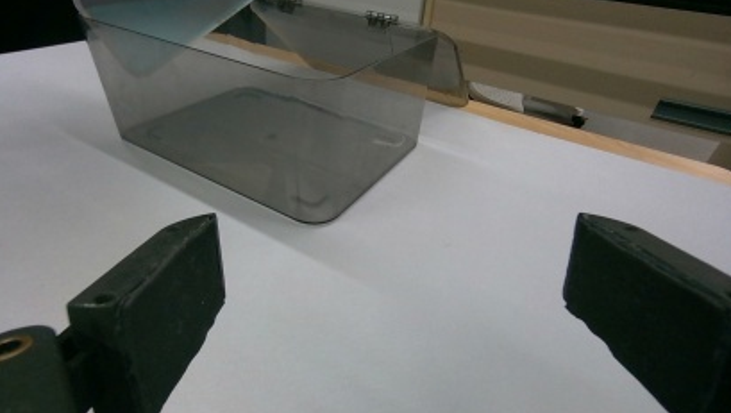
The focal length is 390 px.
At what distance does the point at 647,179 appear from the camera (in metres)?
0.340

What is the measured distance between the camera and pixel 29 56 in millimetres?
478

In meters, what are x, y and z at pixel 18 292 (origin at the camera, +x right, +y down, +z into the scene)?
(-0.181, 0.045, 0.199)

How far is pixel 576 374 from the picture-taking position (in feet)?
0.608

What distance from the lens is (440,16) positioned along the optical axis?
1.389m

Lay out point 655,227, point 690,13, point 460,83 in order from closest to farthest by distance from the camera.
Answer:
1. point 655,227
2. point 460,83
3. point 690,13

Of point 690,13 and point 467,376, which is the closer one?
point 467,376

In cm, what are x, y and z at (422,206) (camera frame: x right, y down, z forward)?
(4.2, 0.0, 28.4)

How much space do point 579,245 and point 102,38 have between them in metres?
0.319

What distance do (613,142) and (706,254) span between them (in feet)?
0.718

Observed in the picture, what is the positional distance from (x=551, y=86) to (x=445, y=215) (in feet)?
4.146

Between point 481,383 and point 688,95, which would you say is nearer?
point 481,383

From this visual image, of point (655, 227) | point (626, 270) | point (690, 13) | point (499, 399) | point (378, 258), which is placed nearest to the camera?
point (626, 270)

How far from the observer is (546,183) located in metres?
0.324

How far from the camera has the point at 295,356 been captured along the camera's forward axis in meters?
0.182

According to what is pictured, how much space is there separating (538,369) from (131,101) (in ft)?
1.058

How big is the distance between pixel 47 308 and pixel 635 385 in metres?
0.289

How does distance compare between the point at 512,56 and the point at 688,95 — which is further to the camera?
the point at 512,56

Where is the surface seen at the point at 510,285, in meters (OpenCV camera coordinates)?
(0.085, 0.046, 0.228)

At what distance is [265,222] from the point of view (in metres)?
0.258

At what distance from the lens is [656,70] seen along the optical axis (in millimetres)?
1147

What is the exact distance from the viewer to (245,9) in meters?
0.397

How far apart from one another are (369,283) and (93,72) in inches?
17.55
